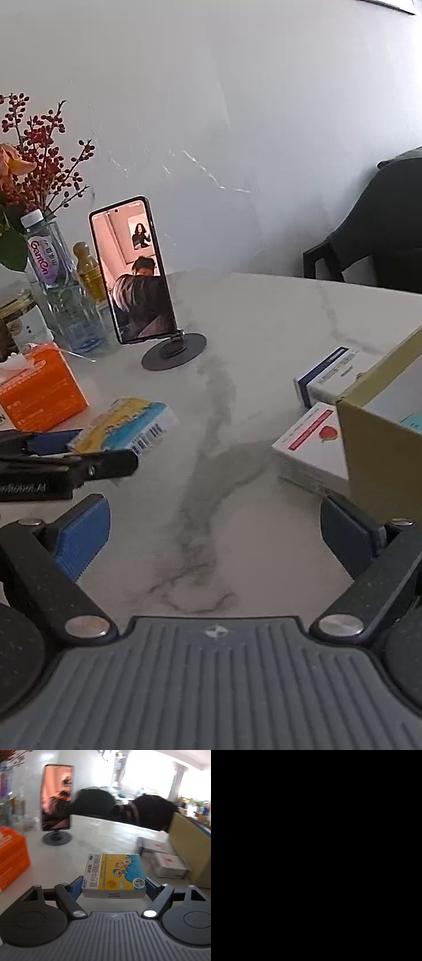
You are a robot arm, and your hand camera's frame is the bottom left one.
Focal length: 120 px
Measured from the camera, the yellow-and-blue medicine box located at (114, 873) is 6in away.
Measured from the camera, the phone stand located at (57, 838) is 12in away.
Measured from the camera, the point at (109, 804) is 41in away.
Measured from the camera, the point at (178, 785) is 136in away.
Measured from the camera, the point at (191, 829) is 10in away.
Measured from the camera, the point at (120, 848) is 13in away.
